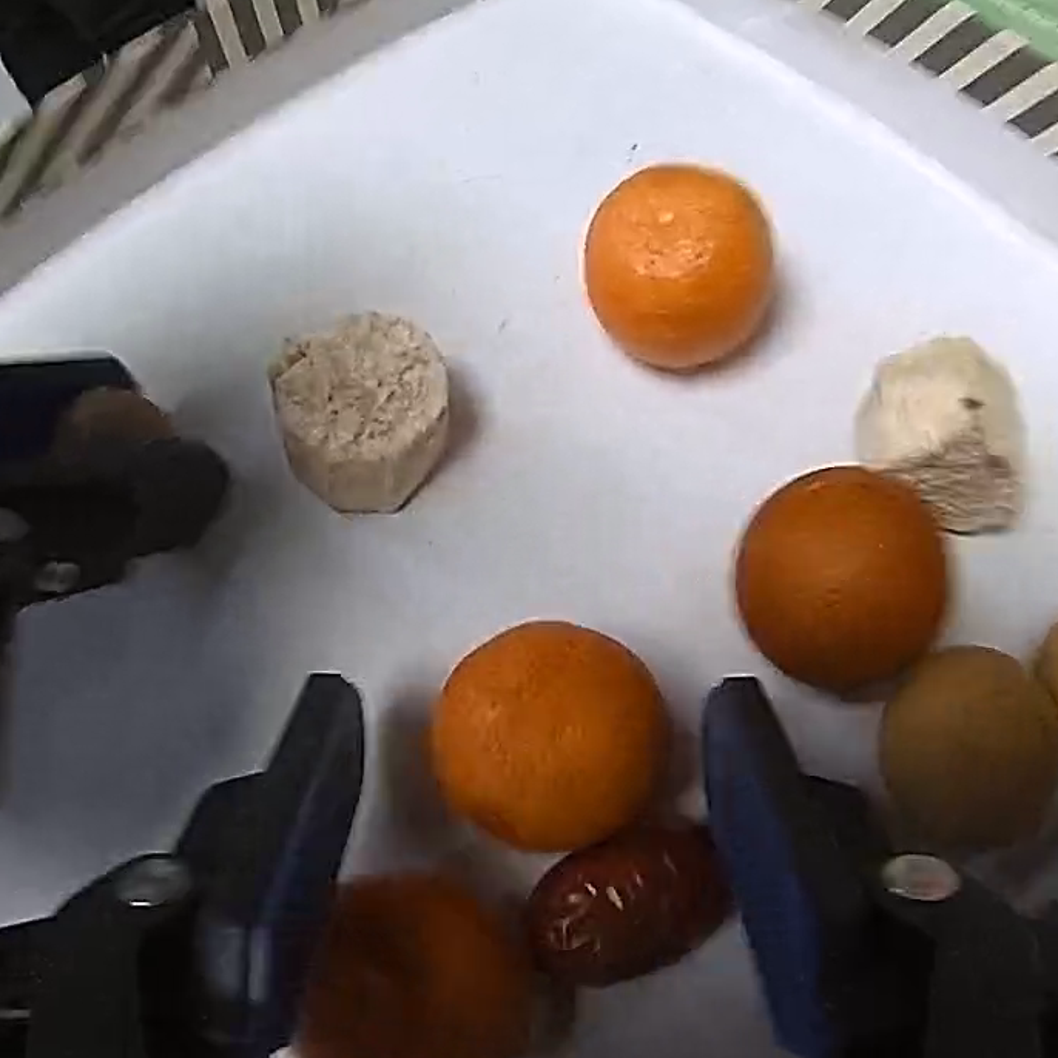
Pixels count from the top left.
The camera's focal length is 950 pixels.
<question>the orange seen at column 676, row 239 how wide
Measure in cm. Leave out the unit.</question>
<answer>3.0</answer>
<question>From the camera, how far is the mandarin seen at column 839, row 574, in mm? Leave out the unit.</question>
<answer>116</answer>
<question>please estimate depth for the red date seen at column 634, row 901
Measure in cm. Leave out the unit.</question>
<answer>10.8</answer>
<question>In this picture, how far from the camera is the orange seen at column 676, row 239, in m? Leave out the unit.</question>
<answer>0.144</answer>
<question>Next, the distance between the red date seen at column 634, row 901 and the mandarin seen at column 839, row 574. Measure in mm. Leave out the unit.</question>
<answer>49</answer>
